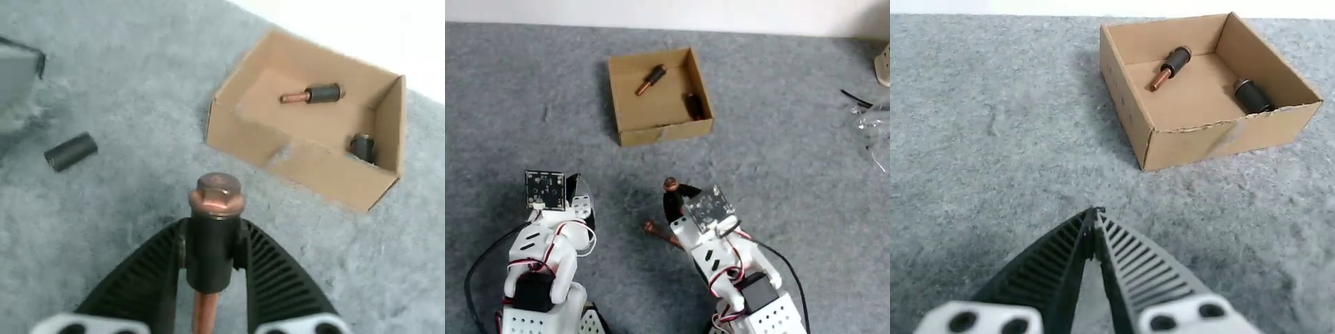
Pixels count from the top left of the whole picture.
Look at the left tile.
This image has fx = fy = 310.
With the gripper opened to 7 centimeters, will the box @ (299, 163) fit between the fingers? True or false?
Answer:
False
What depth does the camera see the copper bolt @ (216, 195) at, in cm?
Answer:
10.8
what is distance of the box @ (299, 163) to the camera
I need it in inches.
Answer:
9.8
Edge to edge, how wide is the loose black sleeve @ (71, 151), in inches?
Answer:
0.7
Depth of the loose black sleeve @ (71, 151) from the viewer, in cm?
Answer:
23.8
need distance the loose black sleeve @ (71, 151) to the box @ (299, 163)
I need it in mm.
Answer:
176
